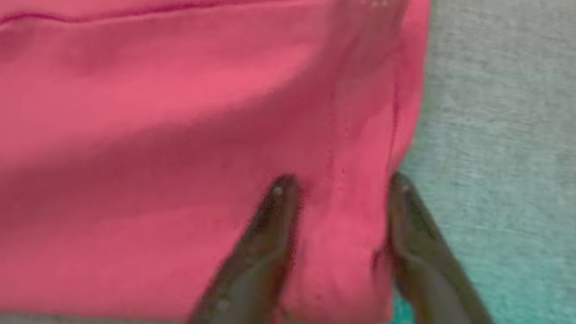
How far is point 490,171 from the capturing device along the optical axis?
99 millimetres

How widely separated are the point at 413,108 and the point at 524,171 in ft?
0.113

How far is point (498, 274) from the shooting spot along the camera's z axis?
9.0cm

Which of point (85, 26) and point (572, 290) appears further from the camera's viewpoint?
point (85, 26)

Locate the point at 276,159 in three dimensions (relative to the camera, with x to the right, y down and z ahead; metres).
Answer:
(-0.003, -0.001, 0.111)

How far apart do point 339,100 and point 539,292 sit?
0.070 m

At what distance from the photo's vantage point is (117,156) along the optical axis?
0.357 feet

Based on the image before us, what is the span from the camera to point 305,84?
108 millimetres

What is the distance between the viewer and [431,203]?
0.097 meters

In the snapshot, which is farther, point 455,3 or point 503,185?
point 455,3

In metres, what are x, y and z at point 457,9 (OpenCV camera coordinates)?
(0.053, -0.048, 0.118)

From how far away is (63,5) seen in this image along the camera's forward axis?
0.407 feet

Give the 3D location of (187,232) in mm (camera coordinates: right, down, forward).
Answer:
(-26, 19, 109)

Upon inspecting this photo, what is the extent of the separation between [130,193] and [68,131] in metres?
0.023

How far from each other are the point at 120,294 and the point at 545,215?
0.359ft

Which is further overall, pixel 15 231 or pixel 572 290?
pixel 15 231

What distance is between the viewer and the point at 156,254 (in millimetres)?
107

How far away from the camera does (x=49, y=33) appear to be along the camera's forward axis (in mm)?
123

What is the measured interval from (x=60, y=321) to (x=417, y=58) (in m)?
0.117

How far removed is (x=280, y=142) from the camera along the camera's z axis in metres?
0.110

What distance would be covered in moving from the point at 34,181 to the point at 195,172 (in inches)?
1.61
